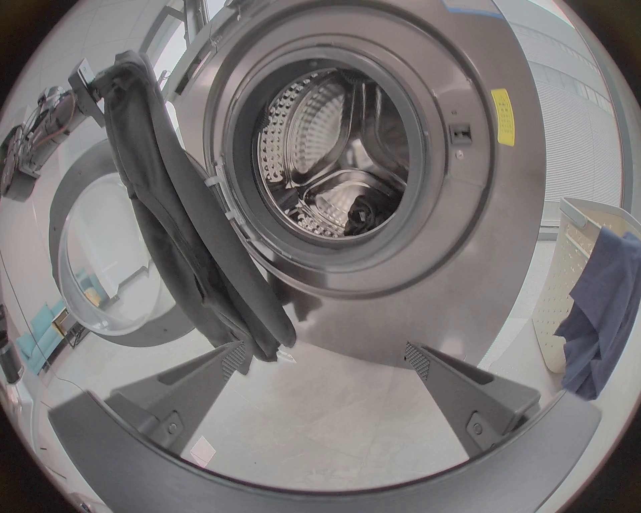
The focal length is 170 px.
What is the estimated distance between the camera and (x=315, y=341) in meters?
0.447

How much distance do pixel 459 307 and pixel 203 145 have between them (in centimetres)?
53.1

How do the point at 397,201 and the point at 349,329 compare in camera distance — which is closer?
the point at 349,329

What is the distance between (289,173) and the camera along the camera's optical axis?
0.559 metres

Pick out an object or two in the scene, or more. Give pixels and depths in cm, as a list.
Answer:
- drum [320,133]: 43.8 cm

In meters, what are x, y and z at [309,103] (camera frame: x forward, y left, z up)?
(0.403, 0.035, 0.443)

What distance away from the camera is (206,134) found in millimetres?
253

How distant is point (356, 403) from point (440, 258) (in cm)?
35.7

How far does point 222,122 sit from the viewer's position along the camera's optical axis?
0.229 metres

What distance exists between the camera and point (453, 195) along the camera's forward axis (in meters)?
0.148

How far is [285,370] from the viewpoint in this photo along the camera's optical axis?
42.9 centimetres

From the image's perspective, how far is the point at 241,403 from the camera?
351mm

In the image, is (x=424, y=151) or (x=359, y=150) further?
(x=359, y=150)

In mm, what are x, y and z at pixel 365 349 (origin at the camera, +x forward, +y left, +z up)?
(358, -100, -213)

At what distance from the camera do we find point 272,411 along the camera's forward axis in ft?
1.068

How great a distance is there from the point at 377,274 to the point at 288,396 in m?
0.383

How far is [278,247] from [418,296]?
249 mm

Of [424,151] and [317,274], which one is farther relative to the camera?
[317,274]
